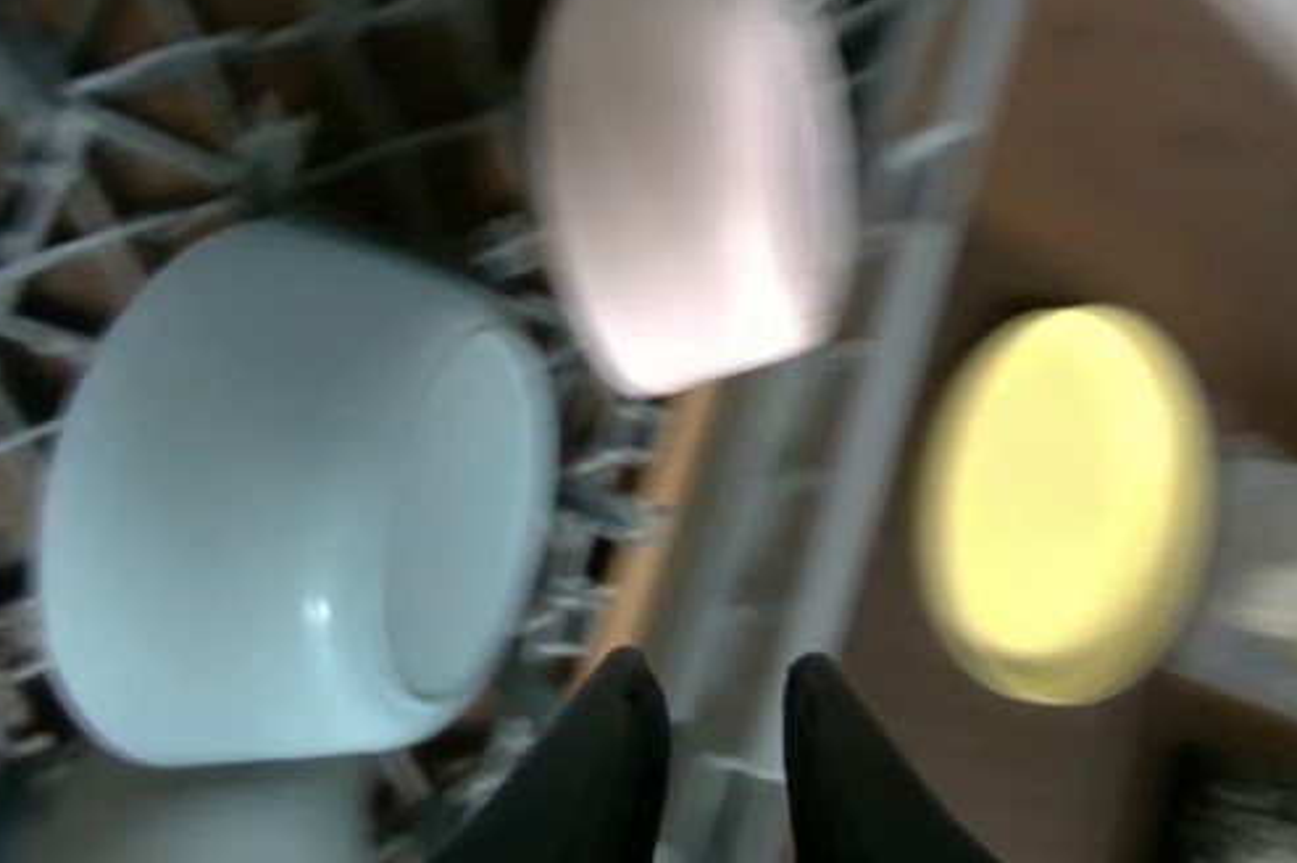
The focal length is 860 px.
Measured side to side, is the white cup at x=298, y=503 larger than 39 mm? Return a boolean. true
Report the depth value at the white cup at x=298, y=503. ~145 mm
